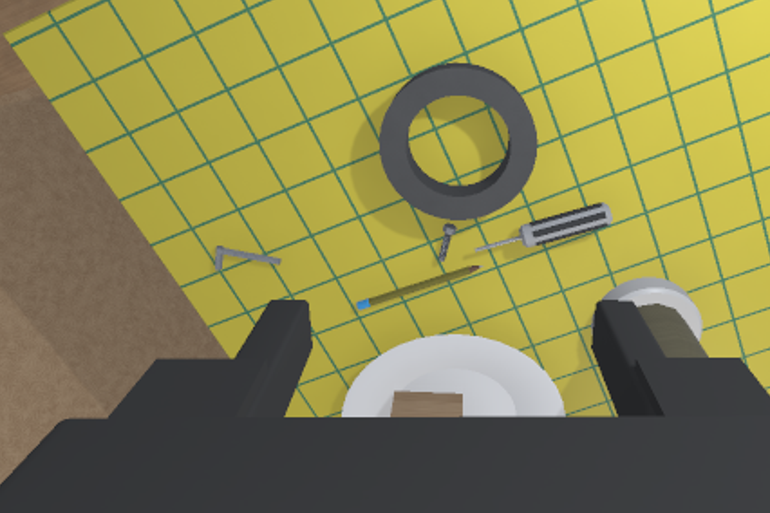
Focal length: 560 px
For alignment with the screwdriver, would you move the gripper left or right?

Right!

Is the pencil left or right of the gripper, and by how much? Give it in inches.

Something like 1.3 inches to the left.

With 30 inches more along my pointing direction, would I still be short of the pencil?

nope

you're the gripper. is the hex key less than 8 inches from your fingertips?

nope

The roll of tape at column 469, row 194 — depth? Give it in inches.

16.5 inches from the camera.

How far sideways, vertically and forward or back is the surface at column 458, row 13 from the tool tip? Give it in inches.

To get to the surface at column 458, row 13: 0.1 inches to the right, 2.3 inches up and 11.9 inches forward.

